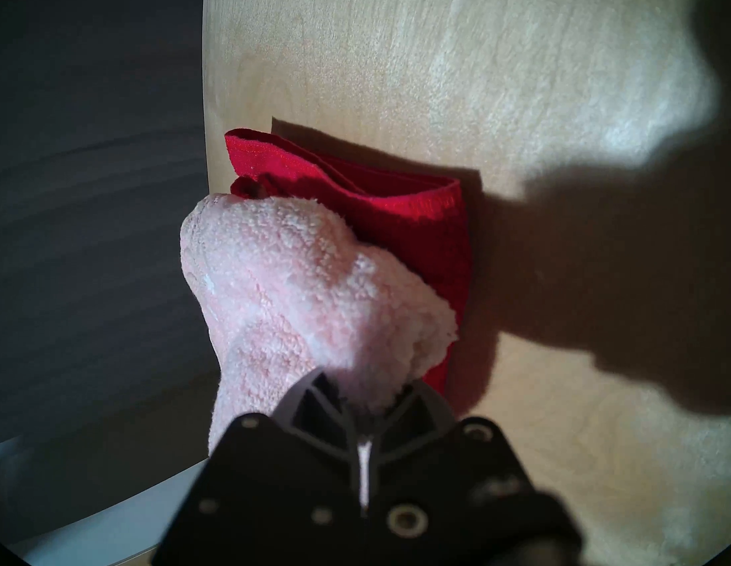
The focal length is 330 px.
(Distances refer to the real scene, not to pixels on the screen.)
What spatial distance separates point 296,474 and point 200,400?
2.211 metres

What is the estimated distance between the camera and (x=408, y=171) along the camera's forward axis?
133mm

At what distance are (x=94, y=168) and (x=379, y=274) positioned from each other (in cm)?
100.4

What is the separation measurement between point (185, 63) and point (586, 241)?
3.116ft

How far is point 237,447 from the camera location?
0.069 m

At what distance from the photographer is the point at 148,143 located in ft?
2.580

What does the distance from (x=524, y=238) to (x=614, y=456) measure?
0.088 metres

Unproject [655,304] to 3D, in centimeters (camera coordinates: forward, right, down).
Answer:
(7.9, 8.1, 0.6)

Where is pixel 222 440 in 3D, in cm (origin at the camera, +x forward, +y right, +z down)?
(7.1, -3.3, 3.6)

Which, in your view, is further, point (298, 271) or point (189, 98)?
point (189, 98)

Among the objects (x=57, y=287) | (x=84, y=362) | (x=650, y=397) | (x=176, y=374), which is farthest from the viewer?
(x=176, y=374)

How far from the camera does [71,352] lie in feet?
3.776

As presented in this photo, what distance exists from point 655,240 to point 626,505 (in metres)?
0.107

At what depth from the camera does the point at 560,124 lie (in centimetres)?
8.2

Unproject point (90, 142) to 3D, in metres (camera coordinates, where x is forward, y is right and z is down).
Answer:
(0.685, -0.693, -0.350)

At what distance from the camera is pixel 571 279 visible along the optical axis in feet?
0.317

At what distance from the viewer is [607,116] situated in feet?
0.235

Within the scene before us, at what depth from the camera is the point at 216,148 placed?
0.321 meters

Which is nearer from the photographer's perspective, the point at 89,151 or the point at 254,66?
the point at 254,66

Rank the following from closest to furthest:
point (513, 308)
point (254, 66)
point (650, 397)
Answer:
point (650, 397) → point (513, 308) → point (254, 66)

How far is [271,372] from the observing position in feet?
0.399

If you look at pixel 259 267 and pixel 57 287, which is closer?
pixel 259 267

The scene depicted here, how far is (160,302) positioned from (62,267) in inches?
17.06
